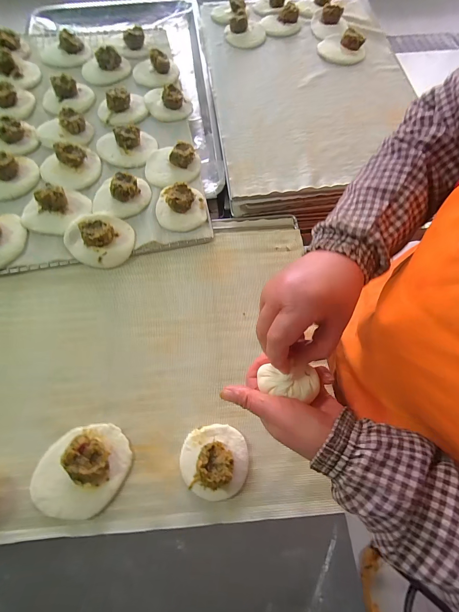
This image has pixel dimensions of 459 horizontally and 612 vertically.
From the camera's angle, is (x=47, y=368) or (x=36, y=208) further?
(x=36, y=208)

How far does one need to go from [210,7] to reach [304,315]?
0.846m

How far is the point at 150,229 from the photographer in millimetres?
442

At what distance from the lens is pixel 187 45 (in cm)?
62.3

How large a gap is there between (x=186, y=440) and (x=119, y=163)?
46.6 centimetres

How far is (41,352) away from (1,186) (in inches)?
11.71

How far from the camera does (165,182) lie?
47.5 cm

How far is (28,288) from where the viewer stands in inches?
16.21

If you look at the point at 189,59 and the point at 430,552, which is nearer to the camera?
the point at 430,552

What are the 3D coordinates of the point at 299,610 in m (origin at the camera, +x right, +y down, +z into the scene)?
(0.090, 0.396, 0.360)

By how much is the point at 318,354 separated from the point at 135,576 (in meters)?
0.406

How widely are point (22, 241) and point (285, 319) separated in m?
0.426

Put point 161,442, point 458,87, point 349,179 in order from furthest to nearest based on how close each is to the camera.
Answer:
1. point 349,179
2. point 161,442
3. point 458,87

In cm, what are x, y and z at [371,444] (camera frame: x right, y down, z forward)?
(11.0, 10.7, 21.4)

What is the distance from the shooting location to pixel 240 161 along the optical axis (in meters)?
0.480

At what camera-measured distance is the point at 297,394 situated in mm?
245

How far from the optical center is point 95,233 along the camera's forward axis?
0.408m

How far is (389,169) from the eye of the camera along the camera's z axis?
260 mm

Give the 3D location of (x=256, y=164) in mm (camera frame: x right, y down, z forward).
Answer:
(47, -245, 479)

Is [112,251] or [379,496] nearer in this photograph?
[379,496]

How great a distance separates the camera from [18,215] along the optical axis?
0.444 meters

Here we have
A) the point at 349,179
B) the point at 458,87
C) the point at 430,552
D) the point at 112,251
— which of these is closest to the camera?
the point at 430,552

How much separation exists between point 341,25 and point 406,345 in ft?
2.577
